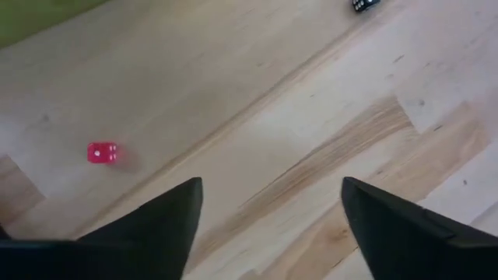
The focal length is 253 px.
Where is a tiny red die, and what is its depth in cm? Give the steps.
Position in the image: (102, 153)
Opposite edges: (103, 141), (103, 163)
Size in the image = 163 − 141 = 22 px
Real size ≈ 1.4 cm
Distance from the camera = focal length × real size ÷ size in the image = 253 × 1.4 ÷ 22 = 16.1 cm
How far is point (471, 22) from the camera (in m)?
0.196
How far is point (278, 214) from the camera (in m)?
0.189
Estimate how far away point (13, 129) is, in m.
0.165
